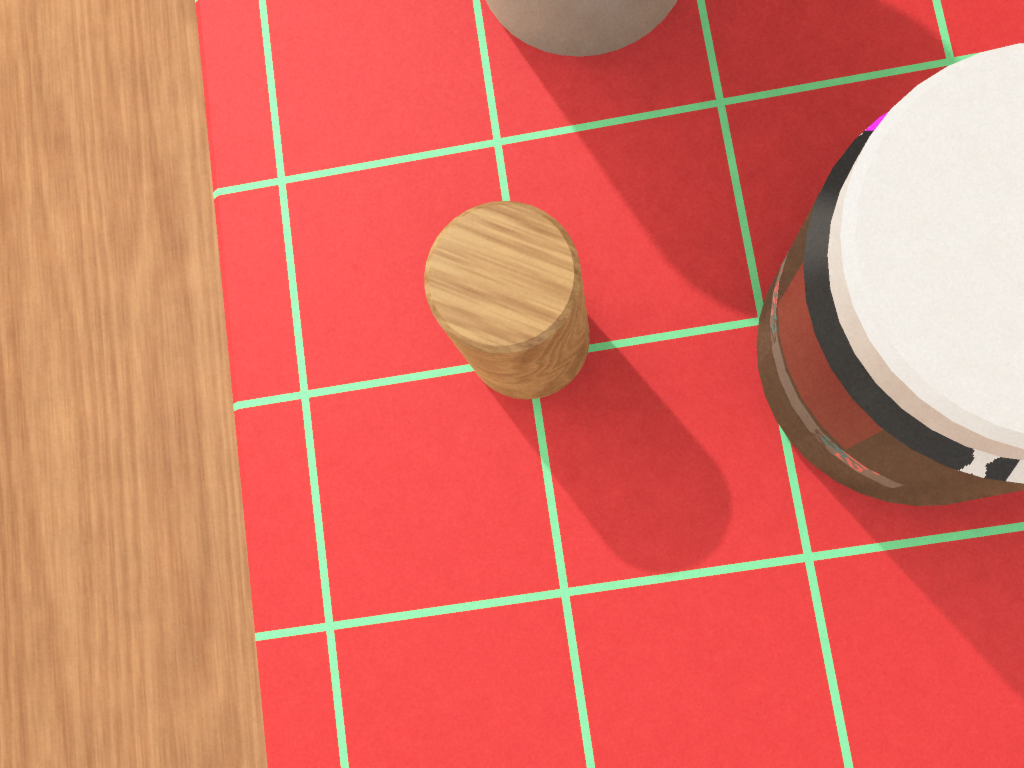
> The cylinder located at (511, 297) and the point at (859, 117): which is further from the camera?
The point at (859, 117) sits farther back.
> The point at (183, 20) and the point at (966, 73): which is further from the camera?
The point at (183, 20) sits farther back.
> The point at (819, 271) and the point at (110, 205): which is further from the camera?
The point at (110, 205) sits farther back.
